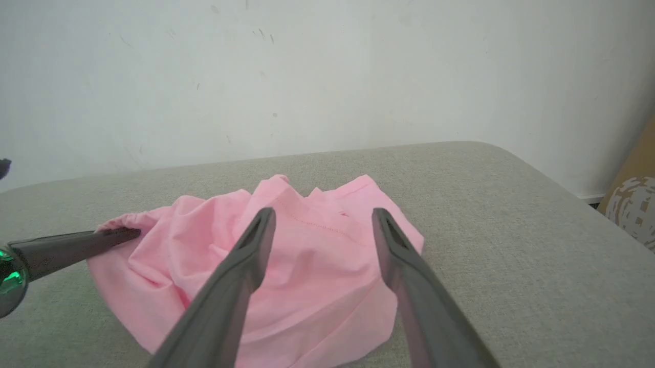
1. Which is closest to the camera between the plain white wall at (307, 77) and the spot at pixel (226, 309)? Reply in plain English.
The spot at pixel (226, 309), I think.
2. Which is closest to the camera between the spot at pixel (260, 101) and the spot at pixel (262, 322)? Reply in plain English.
The spot at pixel (262, 322), I think.
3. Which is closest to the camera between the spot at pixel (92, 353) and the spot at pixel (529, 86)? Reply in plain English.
The spot at pixel (92, 353), I think.
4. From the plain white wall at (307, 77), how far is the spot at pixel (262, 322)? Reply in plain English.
Just about 49.7 centimeters.
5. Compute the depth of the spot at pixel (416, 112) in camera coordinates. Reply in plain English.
It's roughly 58.1 centimeters from the lens.
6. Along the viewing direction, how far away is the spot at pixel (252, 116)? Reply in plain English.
Roughly 58.1 centimeters.
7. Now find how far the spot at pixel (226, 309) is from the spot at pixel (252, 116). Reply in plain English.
Estimated: 56.6 centimeters.
